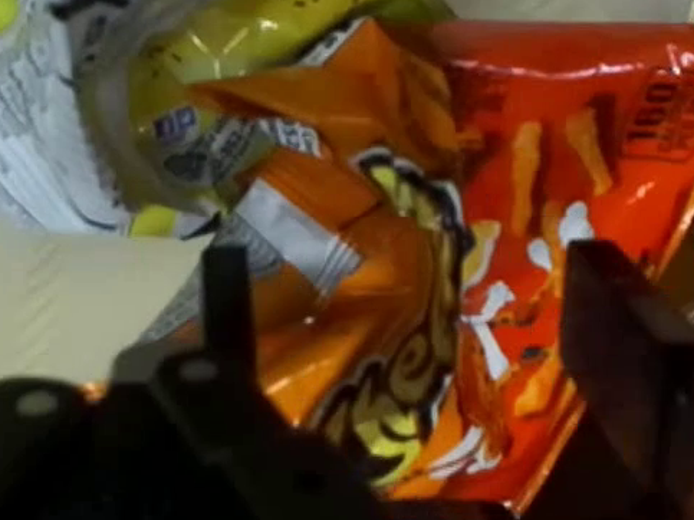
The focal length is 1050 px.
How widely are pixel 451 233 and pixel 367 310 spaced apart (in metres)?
0.02

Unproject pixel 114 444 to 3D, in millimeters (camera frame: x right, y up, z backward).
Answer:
(-26, -21, -118)

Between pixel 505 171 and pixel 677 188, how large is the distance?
0.03 meters

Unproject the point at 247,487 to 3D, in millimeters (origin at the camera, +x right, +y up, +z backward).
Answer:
(-9, -20, -95)

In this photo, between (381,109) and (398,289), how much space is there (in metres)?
0.03

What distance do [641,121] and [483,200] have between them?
1.24 inches

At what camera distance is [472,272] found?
179 mm

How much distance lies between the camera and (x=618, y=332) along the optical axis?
0.15 metres

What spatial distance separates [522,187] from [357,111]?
32mm

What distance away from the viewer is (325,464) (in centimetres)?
9.9

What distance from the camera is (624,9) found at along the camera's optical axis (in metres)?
0.22

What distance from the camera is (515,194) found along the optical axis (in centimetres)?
18.0

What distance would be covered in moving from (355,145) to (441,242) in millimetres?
21

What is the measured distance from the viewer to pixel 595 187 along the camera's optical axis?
0.610 ft

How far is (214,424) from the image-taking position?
109 mm

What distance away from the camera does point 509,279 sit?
0.596 feet

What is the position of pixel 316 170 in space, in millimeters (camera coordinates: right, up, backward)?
(-5, 15, -169)

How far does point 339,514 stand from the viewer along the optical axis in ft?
0.30
